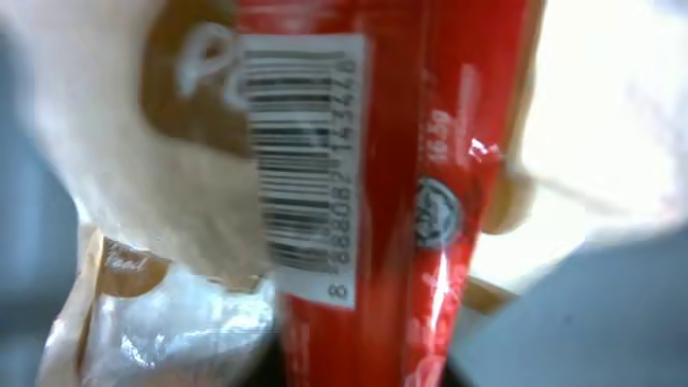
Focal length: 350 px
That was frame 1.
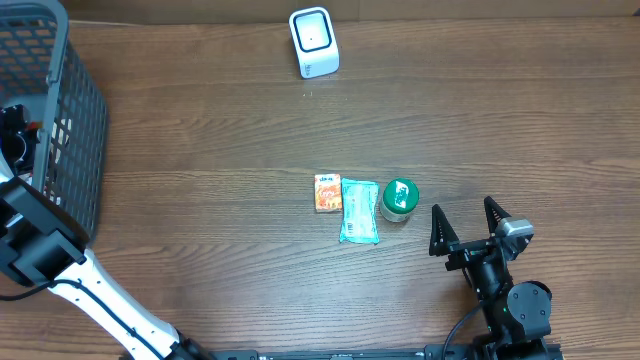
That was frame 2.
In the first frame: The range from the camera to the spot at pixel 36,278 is 0.106 metres.
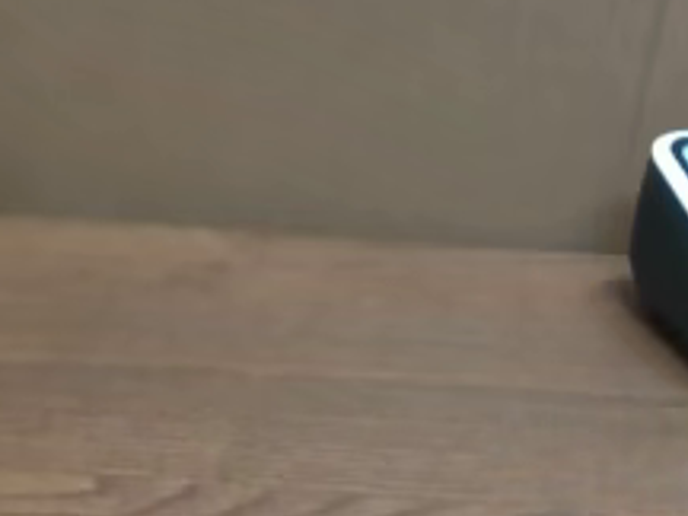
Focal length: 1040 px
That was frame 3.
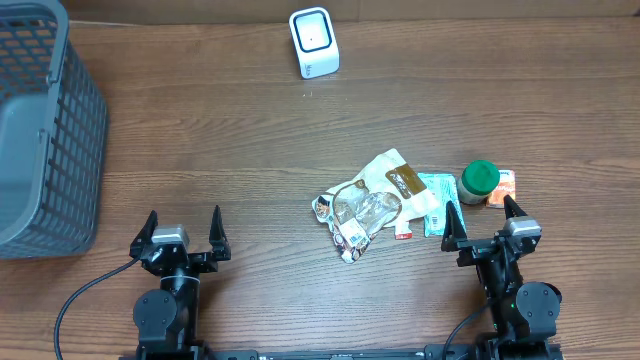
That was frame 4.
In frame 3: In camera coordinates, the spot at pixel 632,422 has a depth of 0.447 metres.
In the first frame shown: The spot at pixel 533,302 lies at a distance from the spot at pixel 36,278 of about 0.152 metres.
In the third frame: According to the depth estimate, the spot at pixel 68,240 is 0.578 metres from the camera.
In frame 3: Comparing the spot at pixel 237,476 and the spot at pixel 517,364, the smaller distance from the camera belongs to the spot at pixel 237,476.
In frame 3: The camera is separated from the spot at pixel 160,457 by 0.398 metres.
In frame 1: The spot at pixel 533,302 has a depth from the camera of 0.105 metres.
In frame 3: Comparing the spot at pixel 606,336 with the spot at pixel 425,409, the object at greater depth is the spot at pixel 606,336.
